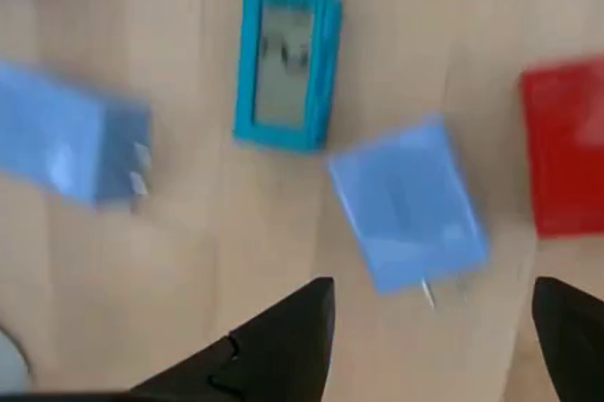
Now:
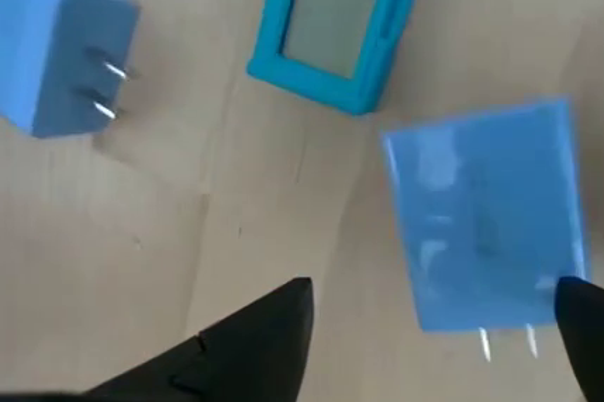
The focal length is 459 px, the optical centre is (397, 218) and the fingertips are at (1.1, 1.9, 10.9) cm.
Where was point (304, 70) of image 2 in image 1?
[270, 130]
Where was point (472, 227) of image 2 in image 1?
[395, 213]
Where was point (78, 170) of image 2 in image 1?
[121, 234]
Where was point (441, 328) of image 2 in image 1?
[392, 289]
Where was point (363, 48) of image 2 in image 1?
[306, 105]
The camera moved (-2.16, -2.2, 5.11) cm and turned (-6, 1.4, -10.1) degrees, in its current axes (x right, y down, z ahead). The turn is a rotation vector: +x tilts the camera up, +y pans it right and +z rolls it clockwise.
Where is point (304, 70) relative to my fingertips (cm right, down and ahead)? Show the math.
Match in image 1: (270, 130)
Lens distortion: small
Without the rotation = (270, 130) rotated by (6, -1.4, 10.1) degrees = (276, 55)
Parallax in x = 276 - 304 = -28 px
Pixels from centre = 276 - 397 = -121 px
Depth = (focal length × move right - pixels from centre × move ahead) / parallax = (459 × (-2.16) - (-121) × 5.11) / (-28) = (-991.44 - (-618.31)) / (-28) = -373.13 / (-28) = 13.3 cm
Right of the camera = (x - centre x) × depth / focal length = (304 - 397) × 13.3 / 459 = -2.7 cm
Down from the camera = (y - centre y) × depth / focal length = (70 - 218) × 13.3 / 459 = -4.3 cm
Offset = (right, down, depth) - fingertips = (-2.7, -4.3, 13.3) - (1.1, 1.9, 10.9) = (-3.8, -6.2, 2.4) cm
Is that point where the fingertips would close? no
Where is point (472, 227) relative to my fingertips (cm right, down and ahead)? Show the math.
Match in image 1: (395, 213)
Lens distortion: small
Without the rotation = (395, 213) rotated by (6, -1.4, 10.1) degrees = (389, 164)
Parallax in x = 389 - 472 = -83 px
Pixels from centre = 389 - 397 = -8 px
Depth = (focal length × move right - pixels from centre × move ahead) / parallax = (459 × (-2.16) - (-8) × 5.11) / (-83) = (-991.44 - (-40.88)) / (-83) = -950.56 / (-83) = 11.5 cm
Right of the camera = (x - centre x) × depth / focal length = (472 - 397) × 11.5 / 459 = 1.9 cm
Down from the camera = (y - centre y) × depth / focal length = (227 - 218) × 11.5 / 459 = 0.2 cm
Offset = (right, down, depth) - fingertips = (1.9, 0.2, 11.5) - (1.1, 1.9, 10.9) = (0.8, -1.7, 0.6) cm
Is that point where the fingertips would close? maybe
